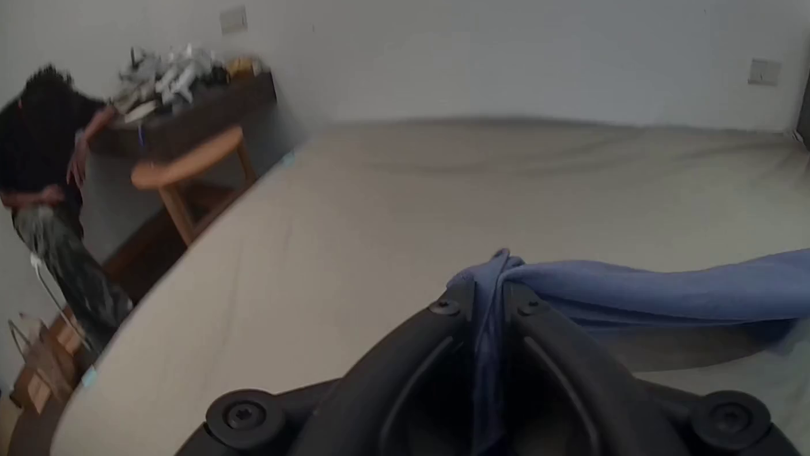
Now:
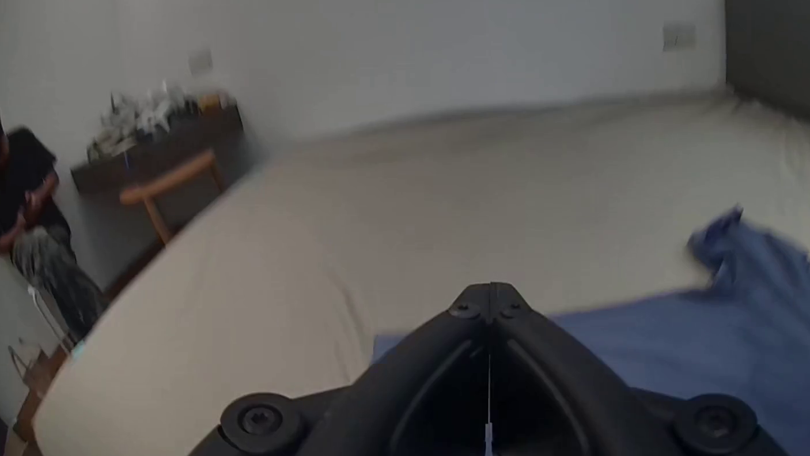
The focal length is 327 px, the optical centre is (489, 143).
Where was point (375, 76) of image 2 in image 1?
[435, 65]
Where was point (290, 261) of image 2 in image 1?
[343, 319]
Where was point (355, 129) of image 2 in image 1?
[404, 119]
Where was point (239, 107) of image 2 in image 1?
[273, 75]
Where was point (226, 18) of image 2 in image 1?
out of view
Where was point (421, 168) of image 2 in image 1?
[492, 198]
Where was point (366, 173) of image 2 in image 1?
[425, 192]
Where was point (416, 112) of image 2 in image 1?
[476, 111]
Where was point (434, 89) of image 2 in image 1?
[500, 90]
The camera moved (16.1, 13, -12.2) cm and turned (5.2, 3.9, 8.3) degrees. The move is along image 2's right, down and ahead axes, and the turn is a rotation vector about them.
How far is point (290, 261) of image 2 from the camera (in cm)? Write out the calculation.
Same point in image 1: (343, 319)
Lens distortion: too large to triangulate
Depth ≈ 52.4 cm
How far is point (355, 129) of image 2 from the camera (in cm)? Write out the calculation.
Same point in image 1: (404, 119)
Lens distortion: small
Without the rotation = (404, 119) rotated by (-5.2, -3.9, -8.3) degrees = (379, 163)
Shift in y = 163 - 129 = 34 px
Pixels from centre = 163 - 143 = 20 px
Depth = (focal length * move down - pixels from centre * move ahead) / shift = (327 * 13 - 20 * (-12.2)) / 34 = (4251 - (-244)) / 34 = 4495 / 34 = 132.2 cm
